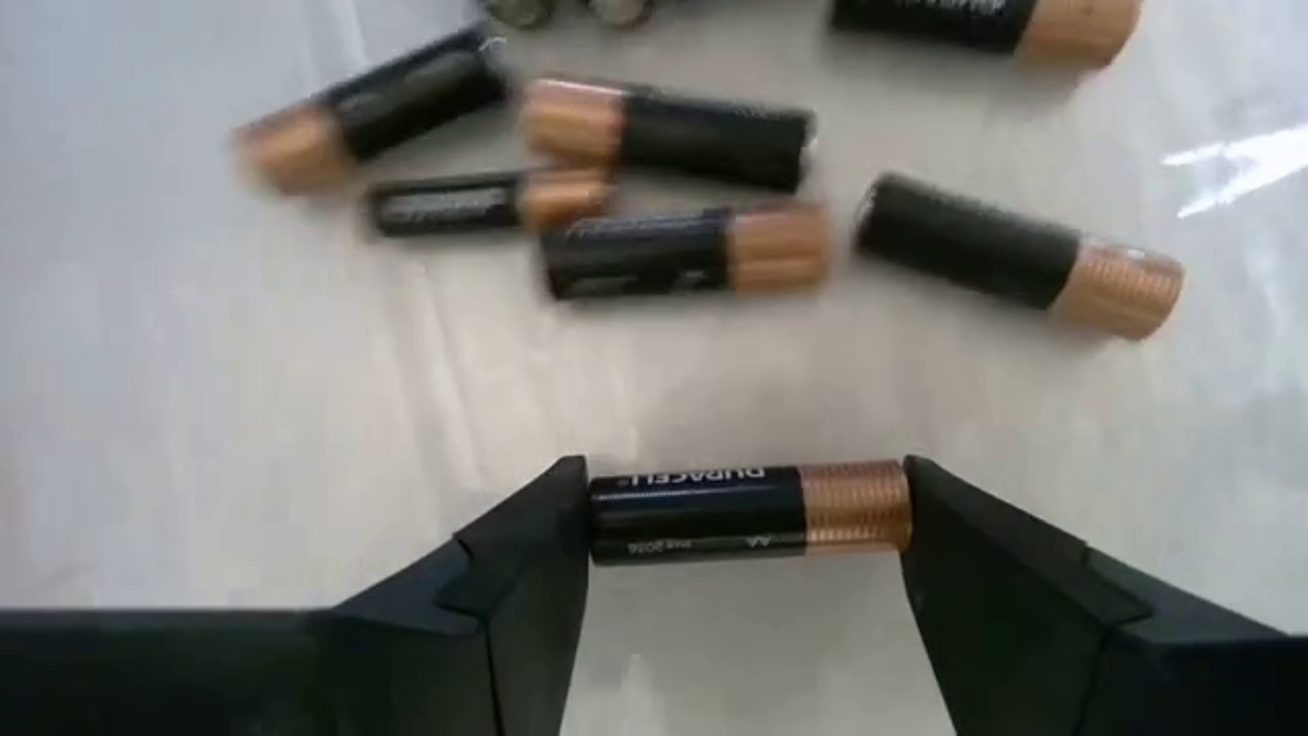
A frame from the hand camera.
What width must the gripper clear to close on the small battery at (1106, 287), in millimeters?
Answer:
13 mm.
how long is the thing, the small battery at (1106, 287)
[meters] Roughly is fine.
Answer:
0.05 m.
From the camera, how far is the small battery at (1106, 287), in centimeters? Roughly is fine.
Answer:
10 cm.
